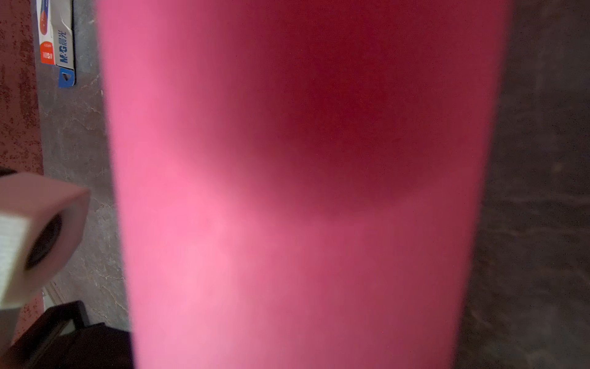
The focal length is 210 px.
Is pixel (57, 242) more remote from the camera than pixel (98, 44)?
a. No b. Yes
a. No
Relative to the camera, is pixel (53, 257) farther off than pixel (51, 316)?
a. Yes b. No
b. No
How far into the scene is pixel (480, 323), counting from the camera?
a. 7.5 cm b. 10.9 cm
a. 7.5 cm
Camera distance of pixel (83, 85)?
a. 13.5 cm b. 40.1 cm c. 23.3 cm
c. 23.3 cm
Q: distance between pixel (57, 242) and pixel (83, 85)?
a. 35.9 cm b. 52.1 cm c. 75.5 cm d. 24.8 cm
d. 24.8 cm
